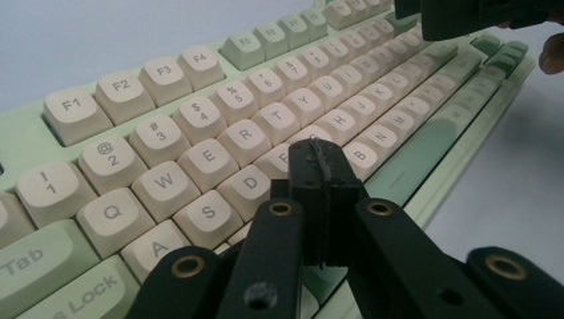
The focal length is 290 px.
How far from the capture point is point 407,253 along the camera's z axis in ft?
0.185

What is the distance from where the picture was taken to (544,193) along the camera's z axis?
0.586 ft

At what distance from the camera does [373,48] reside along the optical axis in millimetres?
189

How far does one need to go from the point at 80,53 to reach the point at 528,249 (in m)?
0.283

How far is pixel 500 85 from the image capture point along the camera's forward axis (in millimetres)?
197

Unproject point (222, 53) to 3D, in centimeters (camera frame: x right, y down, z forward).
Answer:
(-3.2, -5.6, 15.4)

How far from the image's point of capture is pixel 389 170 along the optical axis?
0.128 metres

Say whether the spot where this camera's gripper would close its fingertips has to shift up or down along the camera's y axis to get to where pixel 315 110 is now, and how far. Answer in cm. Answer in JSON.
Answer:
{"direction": "up", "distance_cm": 2.6}

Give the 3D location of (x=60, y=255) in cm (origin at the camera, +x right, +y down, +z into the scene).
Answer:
(-6.3, 2.7, 8.1)

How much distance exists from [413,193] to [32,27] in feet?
0.824

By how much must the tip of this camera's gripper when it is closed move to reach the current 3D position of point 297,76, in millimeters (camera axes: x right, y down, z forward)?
(-2, -44, 36)

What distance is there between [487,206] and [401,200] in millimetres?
81

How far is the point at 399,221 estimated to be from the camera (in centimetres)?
6.6

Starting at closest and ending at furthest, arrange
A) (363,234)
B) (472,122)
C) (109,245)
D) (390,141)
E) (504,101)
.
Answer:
1. (363,234)
2. (109,245)
3. (390,141)
4. (472,122)
5. (504,101)

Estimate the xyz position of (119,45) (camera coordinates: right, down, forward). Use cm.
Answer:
(-10.9, -7.6, 19.2)

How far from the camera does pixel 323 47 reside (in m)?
0.167

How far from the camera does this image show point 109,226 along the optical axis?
0.089 meters

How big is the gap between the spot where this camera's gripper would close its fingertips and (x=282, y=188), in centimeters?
2.4

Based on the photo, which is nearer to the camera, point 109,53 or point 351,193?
point 351,193

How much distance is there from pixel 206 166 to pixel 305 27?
112mm

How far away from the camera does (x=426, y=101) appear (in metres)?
0.162

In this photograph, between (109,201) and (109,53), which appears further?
(109,53)

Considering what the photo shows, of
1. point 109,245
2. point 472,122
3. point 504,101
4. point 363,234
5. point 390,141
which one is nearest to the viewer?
point 363,234

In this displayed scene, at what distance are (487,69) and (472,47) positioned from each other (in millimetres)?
40

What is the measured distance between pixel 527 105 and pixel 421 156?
0.174 meters

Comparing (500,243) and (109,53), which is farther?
(109,53)

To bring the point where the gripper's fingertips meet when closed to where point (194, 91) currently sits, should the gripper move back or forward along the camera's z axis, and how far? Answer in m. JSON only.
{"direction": "forward", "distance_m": 0.024}
